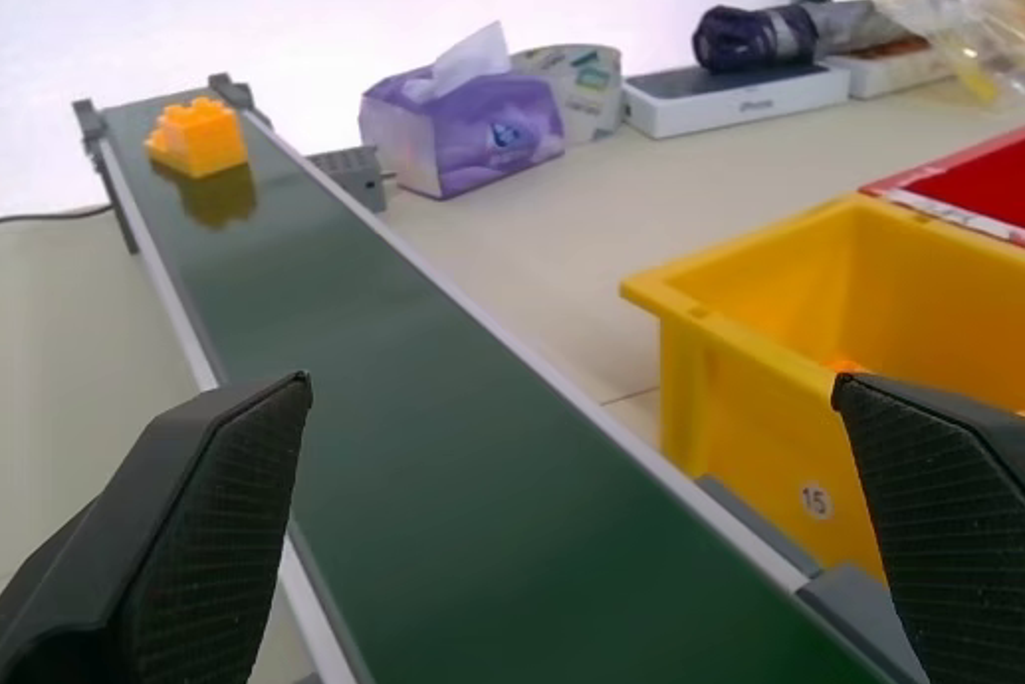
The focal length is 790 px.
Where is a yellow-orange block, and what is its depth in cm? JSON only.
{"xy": [195, 139], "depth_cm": 41.3}
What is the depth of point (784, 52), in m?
0.65
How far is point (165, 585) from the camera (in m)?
0.06
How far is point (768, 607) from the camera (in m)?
0.14
